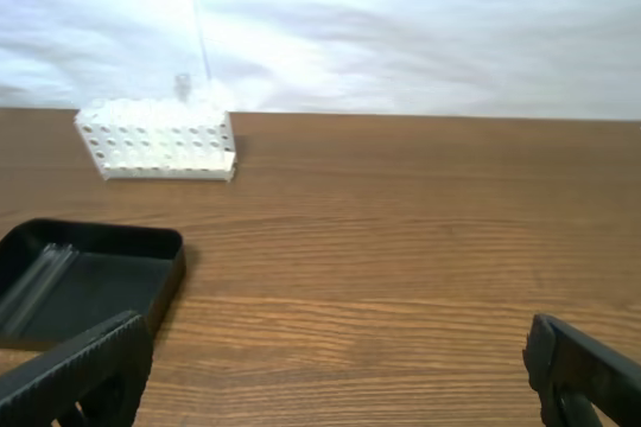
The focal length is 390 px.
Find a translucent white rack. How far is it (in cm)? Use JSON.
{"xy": [154, 138], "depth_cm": 48.9}
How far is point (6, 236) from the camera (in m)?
0.389
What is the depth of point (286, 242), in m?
0.451
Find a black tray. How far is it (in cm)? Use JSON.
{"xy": [122, 274], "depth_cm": 40.9}
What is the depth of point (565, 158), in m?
0.590
